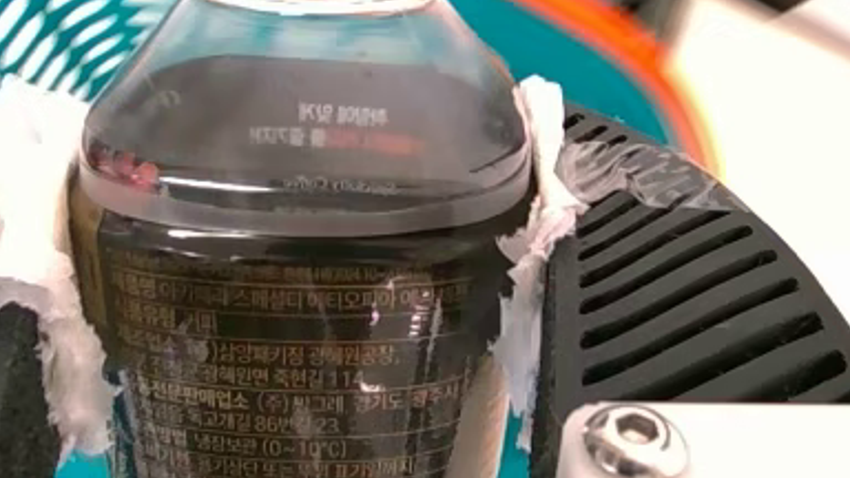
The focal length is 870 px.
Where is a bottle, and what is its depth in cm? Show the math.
Location: (299, 178)
Endpoints: (74, 231), (512, 231)
Size in pixels = 512 - 74 = 438 px
True size: about 5.0 cm
Distance = focal length * true size / size in pixels = 870 * 5.0 / 438 = 9.9 cm
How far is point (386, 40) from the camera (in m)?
0.101
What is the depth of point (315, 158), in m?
0.092
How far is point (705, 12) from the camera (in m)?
0.349
